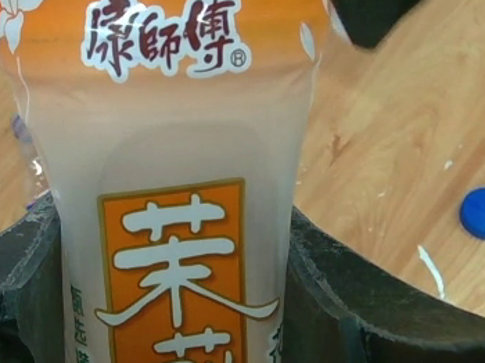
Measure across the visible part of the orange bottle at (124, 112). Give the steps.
Actual size: about 4.2 cm
Opposite edges: (20, 112), (308, 112)
Apparent size = 308 - 20 = 288 px
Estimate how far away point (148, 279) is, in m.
0.090
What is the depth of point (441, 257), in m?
0.359
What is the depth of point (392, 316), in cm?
7.0
